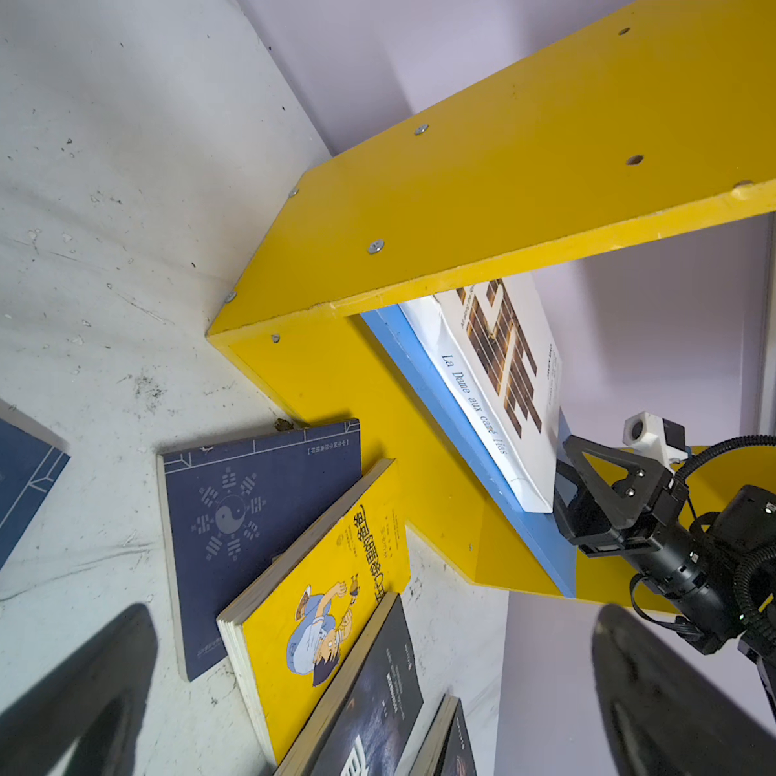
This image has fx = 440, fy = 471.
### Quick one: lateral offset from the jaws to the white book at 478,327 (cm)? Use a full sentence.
Measured sideways from the fingers, the position of the white book at 478,327 is 7.0 centimeters right.

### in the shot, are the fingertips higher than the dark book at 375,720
Yes.

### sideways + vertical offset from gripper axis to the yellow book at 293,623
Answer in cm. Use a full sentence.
It's 6.0 centimeters left and 20.3 centimeters down in the gripper's frame.

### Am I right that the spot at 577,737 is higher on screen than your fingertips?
No.

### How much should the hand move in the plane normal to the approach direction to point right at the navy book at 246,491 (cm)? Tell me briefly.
Move 9.3 centimeters left and 12.0 centimeters down.

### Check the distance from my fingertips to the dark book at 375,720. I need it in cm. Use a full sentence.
The dark book at 375,720 lies roughly 38.4 centimeters from the fingertips.

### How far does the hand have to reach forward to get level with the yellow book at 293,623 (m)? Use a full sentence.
Depth-wise, along the approach, the yellow book at 293,623 lies in front of the fingers by 0.152 meters.

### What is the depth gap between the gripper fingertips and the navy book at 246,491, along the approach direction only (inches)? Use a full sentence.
Only counting the approach direction, the navy book at 246,491 is forward of the fingertip plane by 7.5 inches.

